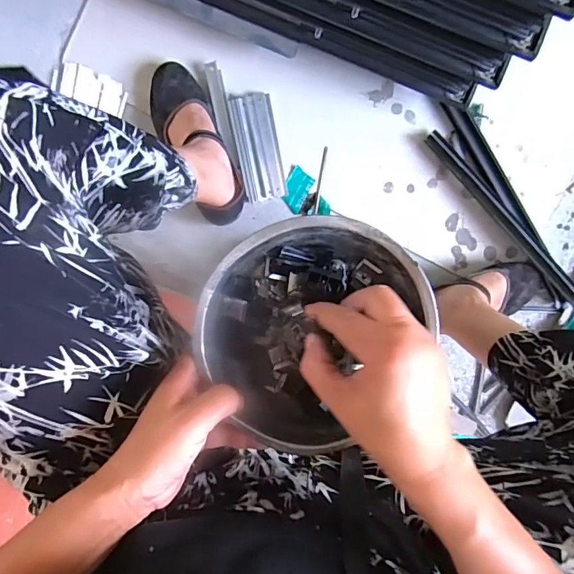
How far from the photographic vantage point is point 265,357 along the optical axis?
387 mm

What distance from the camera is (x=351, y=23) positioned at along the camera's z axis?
60.2 centimetres

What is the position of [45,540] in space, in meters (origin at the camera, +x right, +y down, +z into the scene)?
(-0.152, 0.160, 0.283)

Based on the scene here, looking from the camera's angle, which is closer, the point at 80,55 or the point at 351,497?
the point at 351,497

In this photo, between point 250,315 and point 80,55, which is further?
point 80,55

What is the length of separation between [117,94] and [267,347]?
53.3 centimetres

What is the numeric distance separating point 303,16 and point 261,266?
446 mm

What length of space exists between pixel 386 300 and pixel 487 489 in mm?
142

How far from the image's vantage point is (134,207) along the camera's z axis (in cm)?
44.1

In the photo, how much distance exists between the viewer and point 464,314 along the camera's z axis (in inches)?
25.55

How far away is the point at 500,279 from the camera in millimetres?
730

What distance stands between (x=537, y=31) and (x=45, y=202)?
0.563m

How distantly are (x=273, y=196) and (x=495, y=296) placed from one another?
1.299ft

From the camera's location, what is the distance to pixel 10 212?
0.945 ft

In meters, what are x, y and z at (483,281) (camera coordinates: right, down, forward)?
(0.317, -0.008, 0.723)

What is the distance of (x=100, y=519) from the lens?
28.5 cm

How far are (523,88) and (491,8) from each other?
286 millimetres

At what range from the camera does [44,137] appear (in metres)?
0.328

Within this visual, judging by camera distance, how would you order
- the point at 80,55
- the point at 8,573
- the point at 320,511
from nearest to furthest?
the point at 8,573 → the point at 320,511 → the point at 80,55

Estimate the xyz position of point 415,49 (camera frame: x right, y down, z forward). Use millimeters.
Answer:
(177, -327, 620)

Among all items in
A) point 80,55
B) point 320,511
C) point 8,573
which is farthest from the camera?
point 80,55

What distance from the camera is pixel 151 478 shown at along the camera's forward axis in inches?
11.58

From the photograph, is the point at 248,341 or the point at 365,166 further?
the point at 365,166
